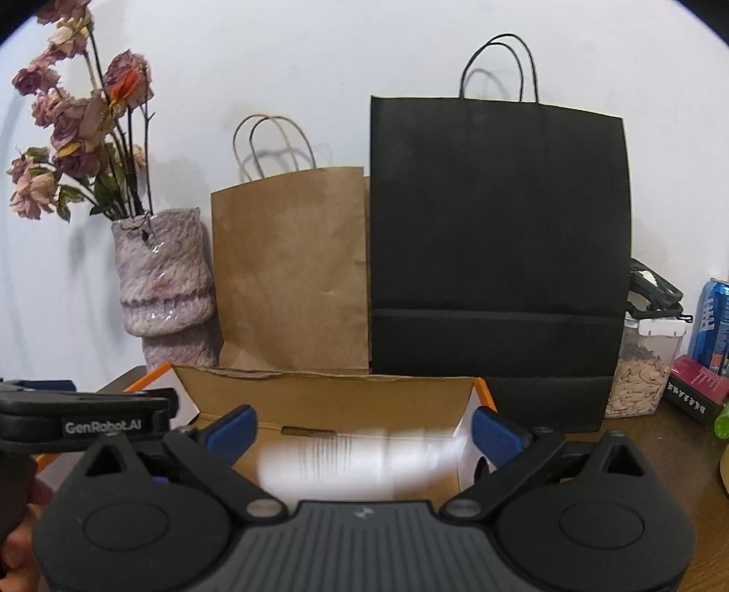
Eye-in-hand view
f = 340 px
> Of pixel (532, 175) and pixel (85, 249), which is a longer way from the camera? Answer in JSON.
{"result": "pixel (85, 249)"}
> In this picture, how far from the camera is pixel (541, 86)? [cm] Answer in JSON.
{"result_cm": 29.5}
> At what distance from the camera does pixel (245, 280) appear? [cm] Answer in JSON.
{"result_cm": 37.9}
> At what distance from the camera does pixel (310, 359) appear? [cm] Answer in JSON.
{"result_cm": 36.6}
